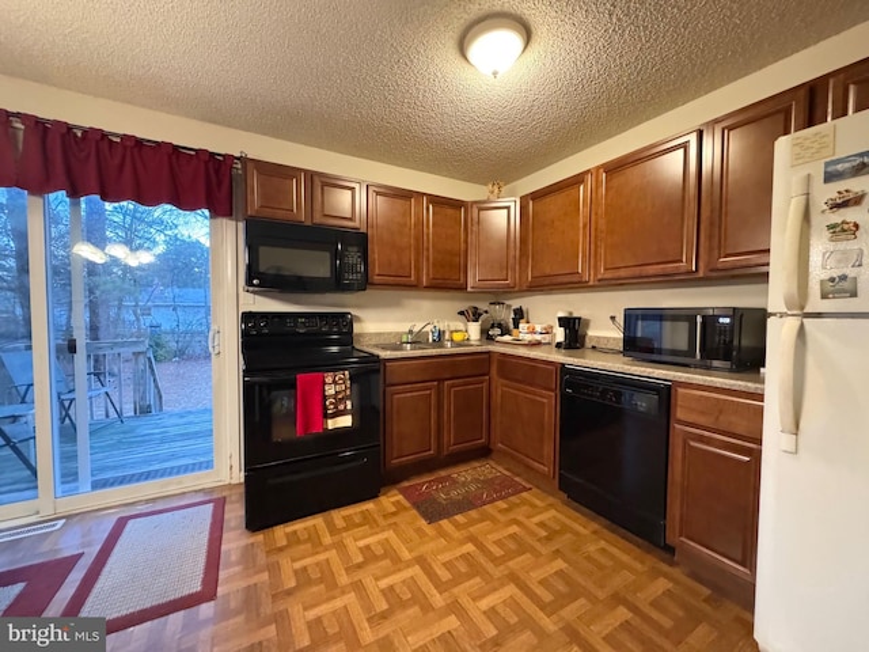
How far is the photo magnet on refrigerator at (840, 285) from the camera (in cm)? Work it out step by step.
Edges: (819, 286), (857, 286)
Real size ≈ 11.0 cm
Size in the image = 857 - 819 = 38 px
Focal length ≈ 350 px
Depth = focal length · real size / size in the image = 350 · 11.0 / 38 = 101.3 cm
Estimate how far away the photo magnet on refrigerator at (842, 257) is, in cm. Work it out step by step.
Edges: (821, 260), (863, 257)
Real size ≈ 12.1 cm
Size in the image = √((863 - 821)² + (260 - 257)²) = 42 px
Depth = focal length · real size / size in the image = 350 · 12.1 / 42 = 100.8 cm
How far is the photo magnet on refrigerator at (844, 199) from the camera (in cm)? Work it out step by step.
Edges: (823, 204), (866, 193)
Real size ≈ 12.9 cm
Size in the image = √((866 - 823)² + (204 - 193)²) = 44 px
Depth = focal length · real size / size in the image = 350 · 12.9 / 44 = 102.6 cm
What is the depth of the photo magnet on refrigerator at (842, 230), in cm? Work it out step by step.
Edges: (826, 232), (859, 228)
Real size ≈ 9.7 cm
Size in the image = √((859 - 826)² + (232 - 228)²) = 33 px
Depth = focal length · real size / size in the image = 350 · 9.7 / 33 = 102.9 cm
